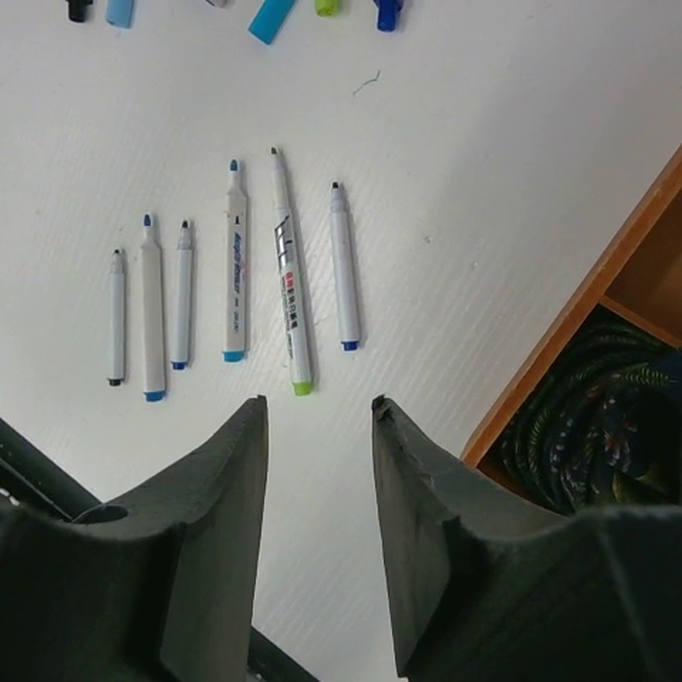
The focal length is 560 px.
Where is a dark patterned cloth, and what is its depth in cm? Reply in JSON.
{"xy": [628, 422], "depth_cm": 18.7}
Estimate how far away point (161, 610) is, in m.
0.057
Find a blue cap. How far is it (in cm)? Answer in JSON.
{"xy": [264, 27], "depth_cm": 28.6}
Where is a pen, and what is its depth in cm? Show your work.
Position in the image: (287, 249)
Edges: (275, 148), (303, 395)
Apparent span = sqrt((303 - 275)^2 + (395 - 148)^2) = 249 px
Physical span: about 13.3 cm
Distance from the camera = focal length * physical span / apparent span = 560 * 13.3 / 249 = 29.9 cm
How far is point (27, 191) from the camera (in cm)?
36.4
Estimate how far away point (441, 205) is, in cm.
26.9
